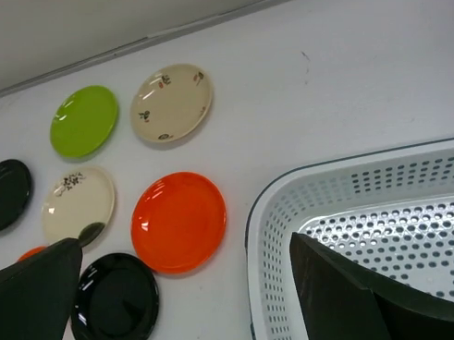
The span of the cream round plate at (172, 101) from edge to edge is 152 mm.
The cream round plate at (172, 101) appears at a camera distance of 624 mm.
The nearer to the camera, of the green plate at (83, 120) and the perforated plastic bin at (406, 212), is the perforated plastic bin.
